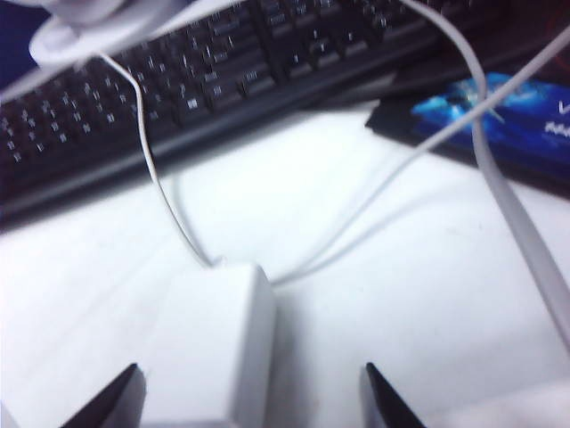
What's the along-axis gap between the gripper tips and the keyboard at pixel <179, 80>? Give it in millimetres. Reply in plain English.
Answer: The approach-axis offset between the TCP and the keyboard at pixel <179, 80> is 234 millimetres.
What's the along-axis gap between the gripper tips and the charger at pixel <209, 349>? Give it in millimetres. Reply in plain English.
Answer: The approach-axis offset between the TCP and the charger at pixel <209, 349> is 39 millimetres.
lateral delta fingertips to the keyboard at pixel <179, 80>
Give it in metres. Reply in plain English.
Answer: The off-center distance of the keyboard at pixel <179, 80> from the gripper centerline is 0.075 metres to the left.
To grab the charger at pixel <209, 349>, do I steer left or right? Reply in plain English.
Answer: The lateral correction needed for the charger at pixel <209, 349> is to the left.
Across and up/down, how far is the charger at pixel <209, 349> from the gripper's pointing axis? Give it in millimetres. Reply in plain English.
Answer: Aligning the claw with the charger at pixel <209, 349> in the end effector's frame takes 22 millimetres to the left and 40 millimetres down.
